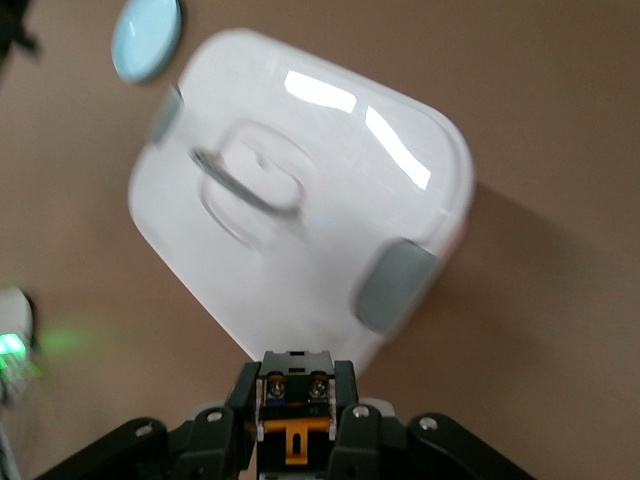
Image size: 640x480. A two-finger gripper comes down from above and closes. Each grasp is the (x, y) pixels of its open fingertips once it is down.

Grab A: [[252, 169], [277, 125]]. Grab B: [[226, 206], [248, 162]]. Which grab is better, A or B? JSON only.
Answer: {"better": "B", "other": "misses"}

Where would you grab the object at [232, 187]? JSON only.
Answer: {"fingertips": [[230, 198], [247, 169]]}

